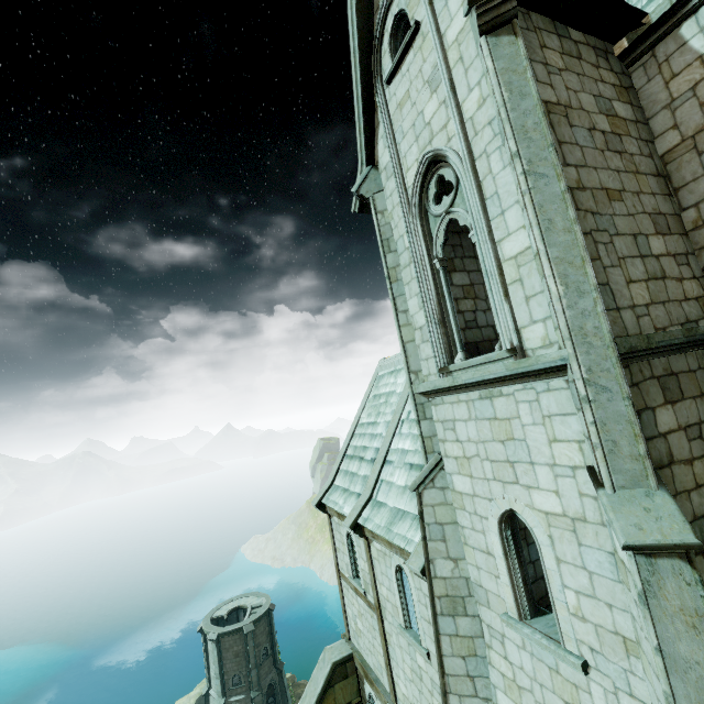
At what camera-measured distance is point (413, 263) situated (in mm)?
7496

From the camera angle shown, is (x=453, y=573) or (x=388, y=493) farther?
(x=388, y=493)

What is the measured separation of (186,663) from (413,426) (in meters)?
83.6

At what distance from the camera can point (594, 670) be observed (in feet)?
16.0

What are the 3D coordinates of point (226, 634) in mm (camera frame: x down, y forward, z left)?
(26702, 33312, 11920)

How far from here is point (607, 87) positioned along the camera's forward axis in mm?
5965

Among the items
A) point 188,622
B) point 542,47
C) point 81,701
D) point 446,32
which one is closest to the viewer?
point 542,47

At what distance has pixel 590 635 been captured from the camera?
486 centimetres

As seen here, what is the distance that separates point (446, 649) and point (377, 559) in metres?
4.47

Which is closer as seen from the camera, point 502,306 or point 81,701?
point 502,306

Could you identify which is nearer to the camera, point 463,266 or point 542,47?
point 542,47

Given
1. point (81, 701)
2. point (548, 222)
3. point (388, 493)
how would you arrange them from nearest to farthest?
point (548, 222) → point (388, 493) → point (81, 701)

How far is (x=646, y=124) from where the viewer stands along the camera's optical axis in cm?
620

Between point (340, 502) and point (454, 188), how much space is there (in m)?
11.7

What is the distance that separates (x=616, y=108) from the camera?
5.90 meters

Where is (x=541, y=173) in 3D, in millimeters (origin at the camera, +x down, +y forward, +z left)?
(-2392, 4711, -2539)

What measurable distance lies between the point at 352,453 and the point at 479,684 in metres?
9.16

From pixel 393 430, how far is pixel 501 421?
24.1 feet

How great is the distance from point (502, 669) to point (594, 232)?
7.67 metres

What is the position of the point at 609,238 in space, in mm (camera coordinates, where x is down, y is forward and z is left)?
(-1589, 4914, -3601)

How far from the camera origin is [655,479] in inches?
157

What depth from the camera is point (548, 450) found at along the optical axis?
514cm

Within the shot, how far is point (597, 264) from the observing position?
183 inches
